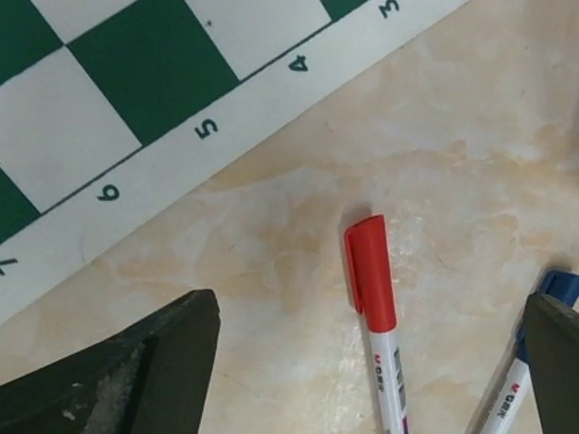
Going straight from the surface at (224,139) to the surface at (159,122) covers 0.02 m.
The picture puts the surface at (224,139) at a depth of 0.20 m.
Seen from the camera, the surface at (159,122) lies at a depth of 0.19 m.
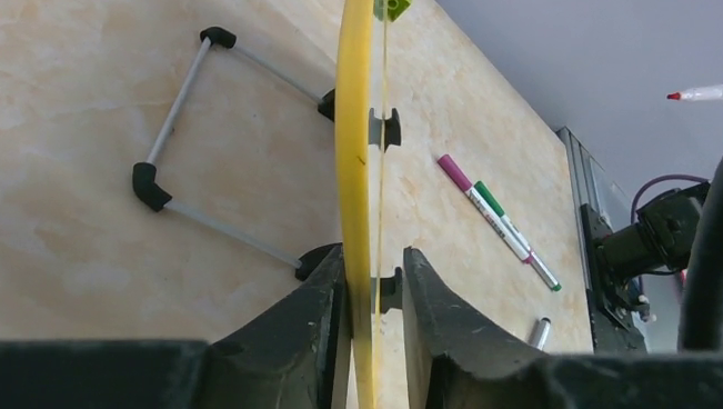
Going straight from the surface at (90,245) to the surface at (110,151) covers 0.05 m.
The picture puts the surface at (480,305) at a depth of 0.40 m.
Seen from the camera, the surface at (203,300) lies at a depth of 0.24 m.
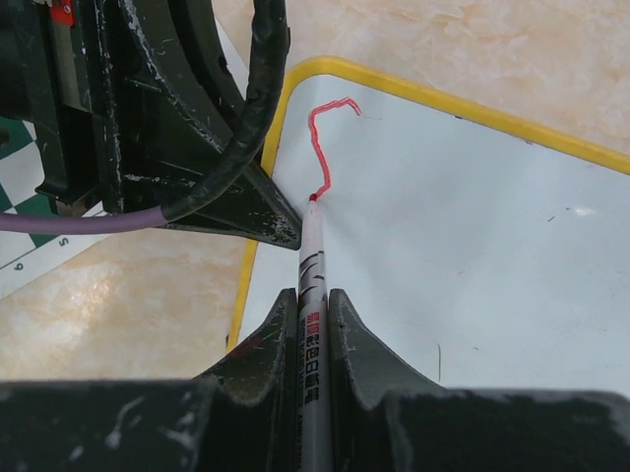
Going straight from the surface at (80,54) to the surface at (52,336) covers 0.24 m.
The picture puts the surface at (35,99) at a depth of 0.15 m.
Seen from the camera, the surface at (610,137) lies at a depth of 0.34 m.
